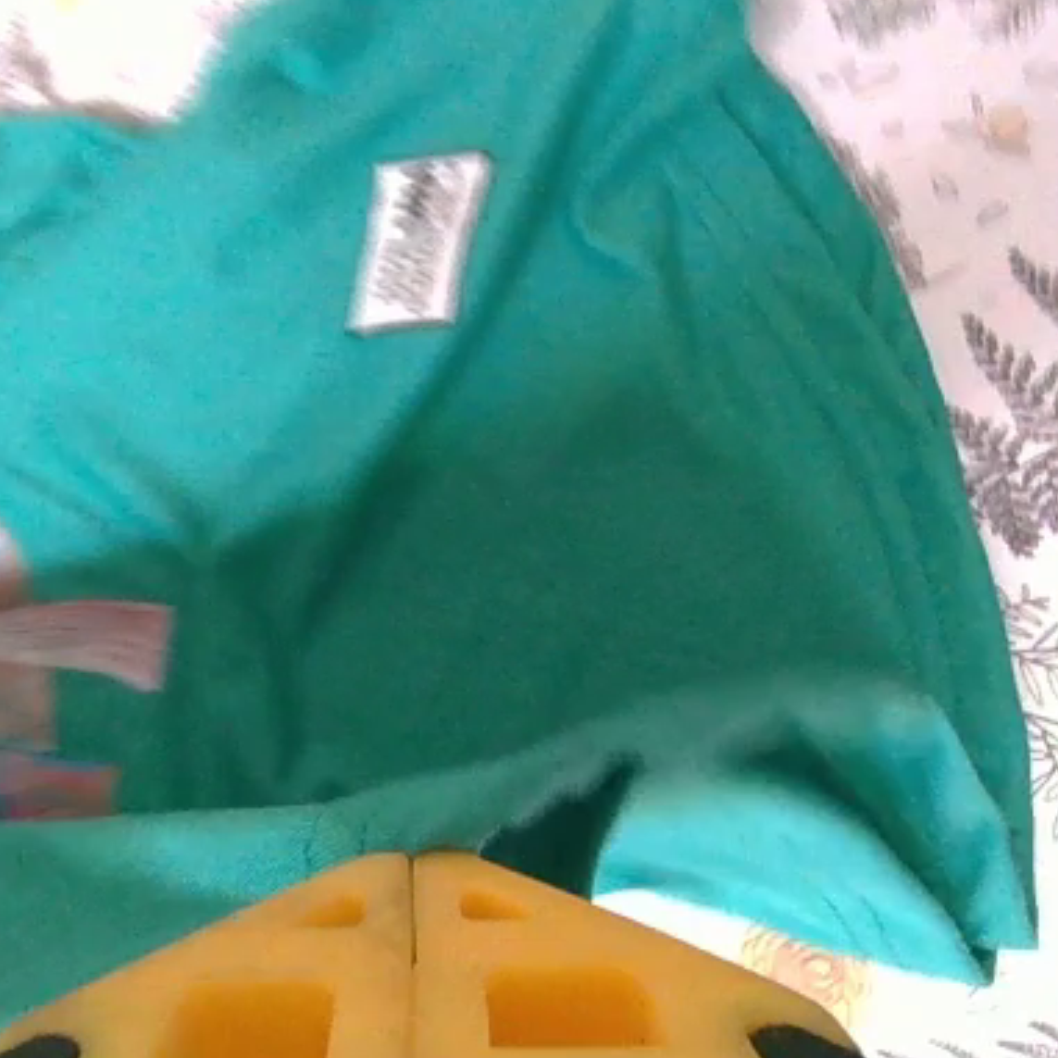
Need depth of the white label at x=429, y=201 from the camera. No need to be exact. Don't use digits.
Eleven inches.
The white label at x=429, y=201 — real length? No need to be exact. Don't use digits.
Two inches.
Please report the distance between the lens and the cloth at x=29, y=431. No need to be exact. Don't use digits.
Twelve inches.
